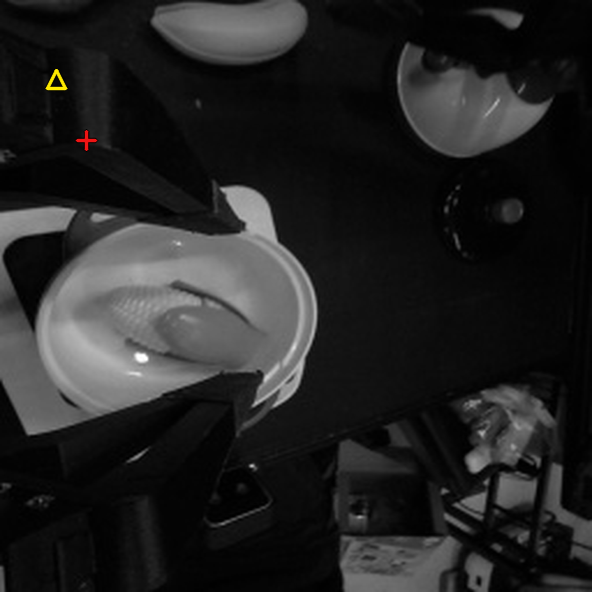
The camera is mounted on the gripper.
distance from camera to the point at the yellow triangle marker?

about 69 millimeters

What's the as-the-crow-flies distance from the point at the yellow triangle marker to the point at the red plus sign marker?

about 12 millimeters

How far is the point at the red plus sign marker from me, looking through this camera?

about 69 millimeters

